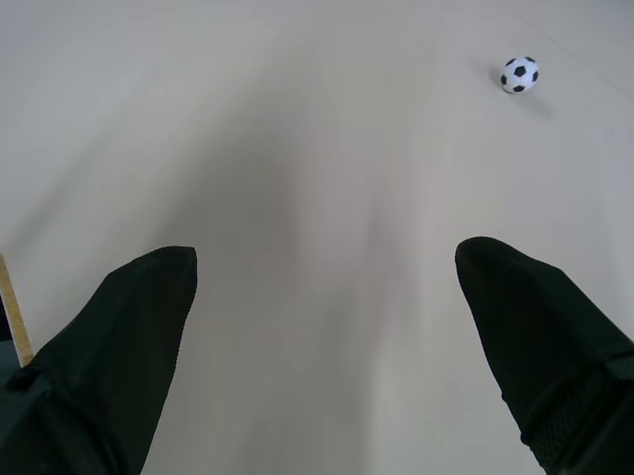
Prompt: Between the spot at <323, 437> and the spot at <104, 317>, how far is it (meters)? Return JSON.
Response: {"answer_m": 0.088}

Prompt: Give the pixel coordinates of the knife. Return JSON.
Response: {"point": null}

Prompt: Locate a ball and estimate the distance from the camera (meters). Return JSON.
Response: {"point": [519, 73], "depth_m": 0.260}

